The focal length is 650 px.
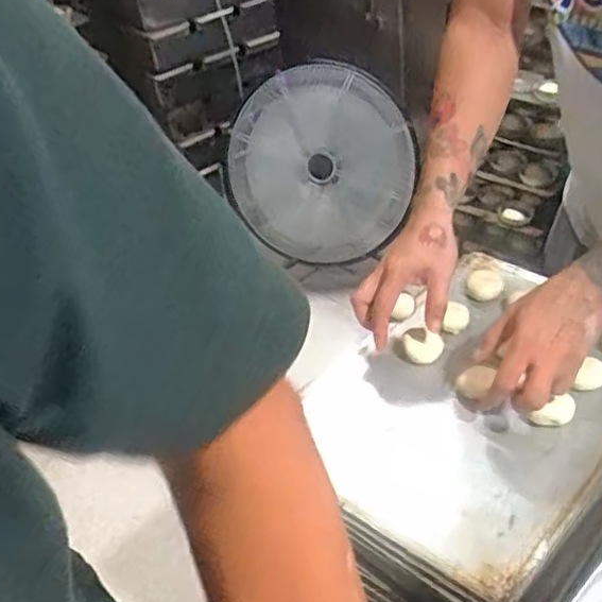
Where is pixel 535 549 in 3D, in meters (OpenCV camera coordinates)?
(0.210, 0.222, 0.535)

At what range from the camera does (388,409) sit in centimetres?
73.3

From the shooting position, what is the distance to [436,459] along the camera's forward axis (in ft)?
2.117

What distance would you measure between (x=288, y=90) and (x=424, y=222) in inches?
49.25

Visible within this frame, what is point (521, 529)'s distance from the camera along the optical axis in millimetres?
555

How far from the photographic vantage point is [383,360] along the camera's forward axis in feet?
2.571

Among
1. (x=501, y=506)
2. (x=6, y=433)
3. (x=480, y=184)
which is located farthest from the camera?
(x=480, y=184)

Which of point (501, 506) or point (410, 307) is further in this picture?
point (410, 307)

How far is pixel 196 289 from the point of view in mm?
230

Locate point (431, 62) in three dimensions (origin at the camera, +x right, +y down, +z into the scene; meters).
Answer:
(0.352, -0.611, 1.790)

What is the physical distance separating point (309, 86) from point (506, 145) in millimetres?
539

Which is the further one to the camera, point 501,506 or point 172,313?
point 501,506

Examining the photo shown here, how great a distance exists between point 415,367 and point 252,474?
1.639 ft

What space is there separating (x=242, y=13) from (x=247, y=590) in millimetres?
1774

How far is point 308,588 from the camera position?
28.5 cm

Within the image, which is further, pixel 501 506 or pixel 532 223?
pixel 532 223

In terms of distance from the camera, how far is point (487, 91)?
895 mm

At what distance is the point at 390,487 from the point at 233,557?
363 millimetres

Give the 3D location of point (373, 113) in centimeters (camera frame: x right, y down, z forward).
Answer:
(20.5, -49.0, 183.6)

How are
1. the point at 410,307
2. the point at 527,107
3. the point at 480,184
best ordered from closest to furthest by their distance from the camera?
the point at 410,307
the point at 527,107
the point at 480,184

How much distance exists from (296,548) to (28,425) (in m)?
0.132

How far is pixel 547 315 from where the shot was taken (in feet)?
2.007

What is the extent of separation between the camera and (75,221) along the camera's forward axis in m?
0.193
